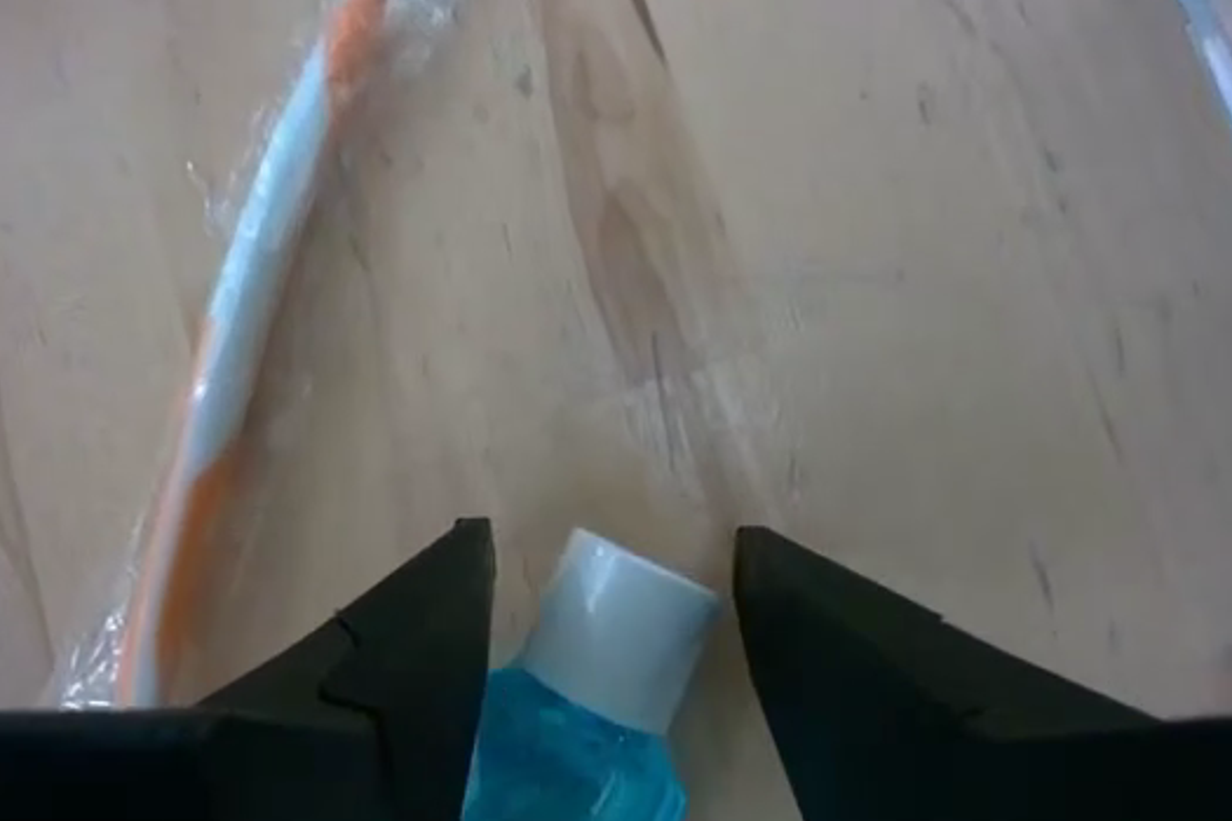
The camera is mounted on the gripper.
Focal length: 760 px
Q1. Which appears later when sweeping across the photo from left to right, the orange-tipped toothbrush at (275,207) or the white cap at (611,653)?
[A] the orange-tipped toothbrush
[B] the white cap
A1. B

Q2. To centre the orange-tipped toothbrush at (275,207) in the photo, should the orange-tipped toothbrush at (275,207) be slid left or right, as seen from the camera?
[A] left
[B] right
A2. B

